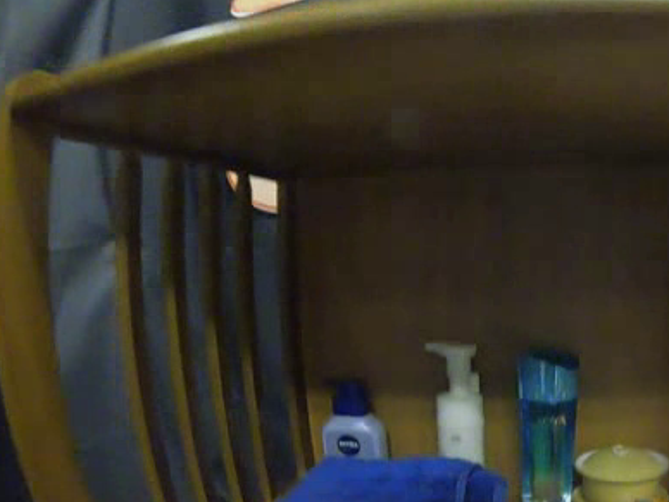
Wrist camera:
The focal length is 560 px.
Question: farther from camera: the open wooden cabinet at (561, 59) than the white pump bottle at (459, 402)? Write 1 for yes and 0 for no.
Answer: 0

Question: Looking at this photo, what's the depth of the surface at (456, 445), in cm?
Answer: 49.6 cm

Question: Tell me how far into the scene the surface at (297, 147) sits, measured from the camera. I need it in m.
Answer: 0.455 m

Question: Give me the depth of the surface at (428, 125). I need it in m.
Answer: 0.386 m

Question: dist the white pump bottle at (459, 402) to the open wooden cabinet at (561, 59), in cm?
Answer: 37.4 cm

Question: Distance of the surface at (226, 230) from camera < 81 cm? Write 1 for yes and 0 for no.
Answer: 1

